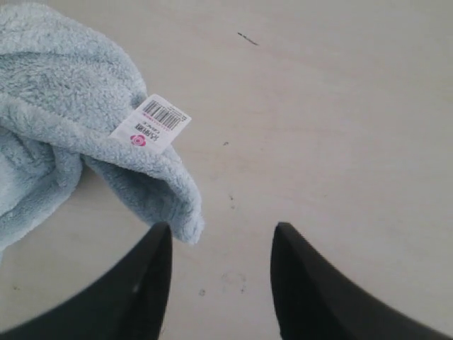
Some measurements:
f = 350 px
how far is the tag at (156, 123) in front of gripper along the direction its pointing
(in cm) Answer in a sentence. The approach depth from the fingertips to the tag at (156, 123) is about 10.2 cm.
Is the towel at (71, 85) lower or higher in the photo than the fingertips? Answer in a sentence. In the photo, the towel at (71, 85) appears higher than the fingertips.
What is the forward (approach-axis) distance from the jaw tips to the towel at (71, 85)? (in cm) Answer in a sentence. For the fingertips to be even with the towel at (71, 85), the arm must advance 10.2 cm.
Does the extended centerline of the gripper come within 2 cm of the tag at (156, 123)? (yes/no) No
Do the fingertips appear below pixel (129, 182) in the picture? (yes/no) Yes.
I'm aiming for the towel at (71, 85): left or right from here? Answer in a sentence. For alignment with the towel at (71, 85), the direction of travel is left.
